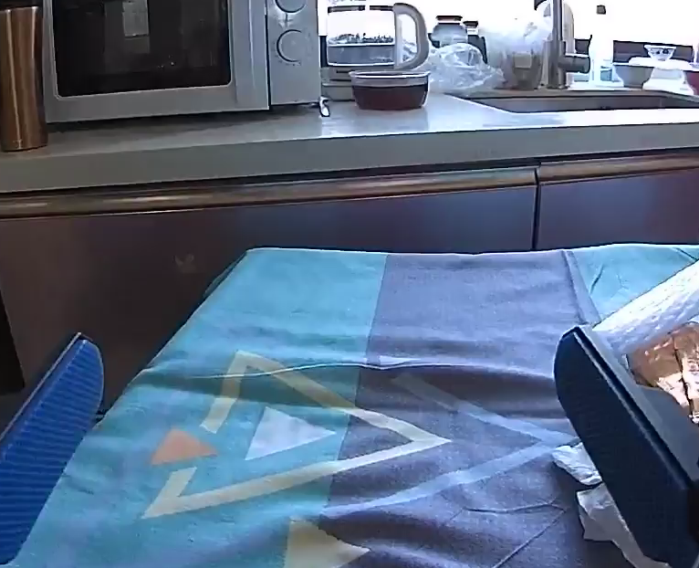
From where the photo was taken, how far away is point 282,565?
211mm

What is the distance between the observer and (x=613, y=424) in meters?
0.08

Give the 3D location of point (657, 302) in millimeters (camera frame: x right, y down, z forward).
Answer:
(185, 19, 304)

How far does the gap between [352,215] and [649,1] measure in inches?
53.48

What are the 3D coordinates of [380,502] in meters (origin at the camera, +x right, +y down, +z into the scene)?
(0.015, 0.101, 0.244)

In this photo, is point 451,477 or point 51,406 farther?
point 451,477

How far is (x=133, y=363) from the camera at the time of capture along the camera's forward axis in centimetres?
71.3

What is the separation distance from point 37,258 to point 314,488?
545 mm

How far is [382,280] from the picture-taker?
468 mm

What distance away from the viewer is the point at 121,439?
0.912 feet

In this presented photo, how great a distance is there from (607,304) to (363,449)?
0.798ft

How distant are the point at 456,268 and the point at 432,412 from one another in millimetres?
198

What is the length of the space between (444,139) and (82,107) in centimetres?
53.3

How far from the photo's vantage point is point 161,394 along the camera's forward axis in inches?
12.48

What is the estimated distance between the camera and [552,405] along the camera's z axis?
0.995 ft

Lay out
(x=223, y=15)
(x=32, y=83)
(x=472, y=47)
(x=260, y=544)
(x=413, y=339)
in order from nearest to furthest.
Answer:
(x=260, y=544) < (x=413, y=339) < (x=32, y=83) < (x=223, y=15) < (x=472, y=47)

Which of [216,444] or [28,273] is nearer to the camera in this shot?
[216,444]

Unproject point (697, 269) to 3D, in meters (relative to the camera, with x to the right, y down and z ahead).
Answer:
(0.226, 0.001, 0.316)

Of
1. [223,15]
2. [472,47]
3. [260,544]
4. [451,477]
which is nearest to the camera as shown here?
[260,544]

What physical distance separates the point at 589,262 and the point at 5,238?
0.66 meters

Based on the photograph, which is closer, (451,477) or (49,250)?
(451,477)

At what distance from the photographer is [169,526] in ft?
0.74

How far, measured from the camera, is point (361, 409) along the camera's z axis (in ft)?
1.02
